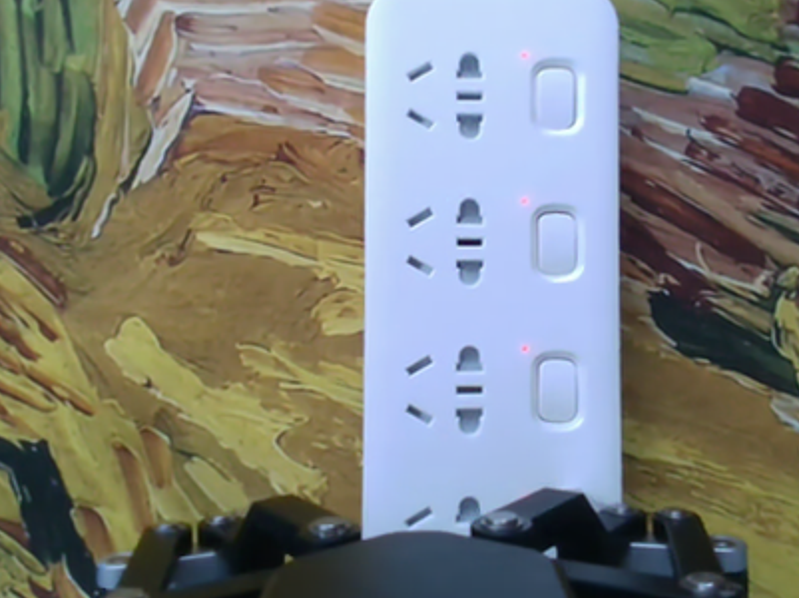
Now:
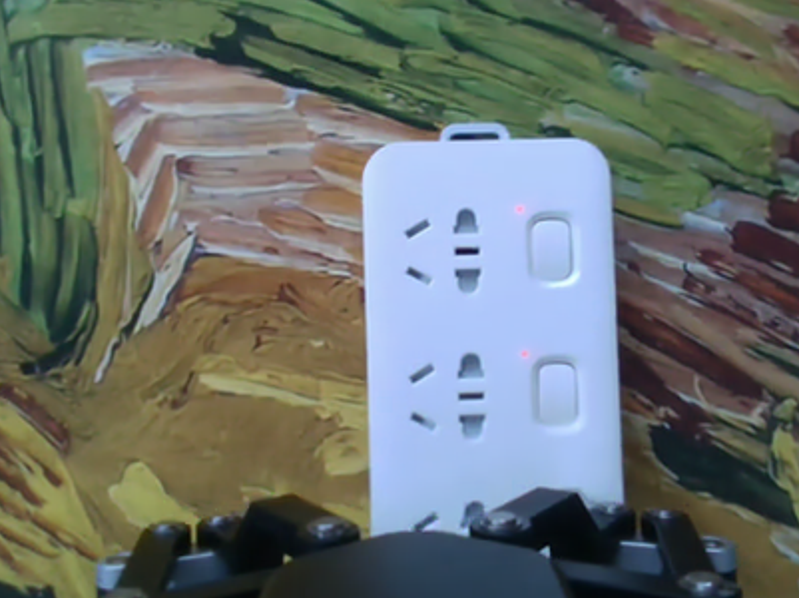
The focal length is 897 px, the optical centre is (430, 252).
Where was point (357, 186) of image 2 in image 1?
[358, 43]
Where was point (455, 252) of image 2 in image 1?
[457, 96]
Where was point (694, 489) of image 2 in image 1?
[692, 355]
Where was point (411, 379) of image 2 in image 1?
[409, 225]
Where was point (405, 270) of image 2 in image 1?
[406, 113]
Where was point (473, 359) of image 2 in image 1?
[472, 205]
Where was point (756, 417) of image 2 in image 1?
[758, 285]
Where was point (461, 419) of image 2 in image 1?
[459, 267]
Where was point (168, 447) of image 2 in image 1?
[165, 303]
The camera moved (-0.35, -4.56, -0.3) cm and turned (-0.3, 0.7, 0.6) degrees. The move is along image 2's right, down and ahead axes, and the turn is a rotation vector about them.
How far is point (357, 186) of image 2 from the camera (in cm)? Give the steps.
Match in image 1: (358, 43)
Lens distortion: small
Without the rotation = (358, 43) rotated by (0.3, -0.7, -0.6) degrees = (345, 39)
Shift in y = 39 - 186 = -147 px
Pixels from centre = 39 - 252 = -213 px
Depth = (focal length × move down - pixels from centre × move ahead) / shift = (897 × (-4.56) - (-213) × (-0.3)) / (-147) = (-4090.32 - 63.9) / (-147) = -4154.22 / (-147) = 28.3 cm
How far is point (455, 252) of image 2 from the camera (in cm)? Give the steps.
Match in image 1: (457, 96)
Lens distortion: small
Without the rotation = (457, 96) rotated by (0.3, -0.7, -0.6) degrees = (444, 91)
Shift in y = 91 - 252 = -161 px
Pixels from centre = 91 - 252 = -161 px
Depth = (focal length × move down - pixels from centre × move ahead) / shift = (897 × (-4.56) - (-161) × (-0.3)) / (-161) = (-4090.32 - 48.3) / (-161) = -4138.62 / (-161) = 25.7 cm
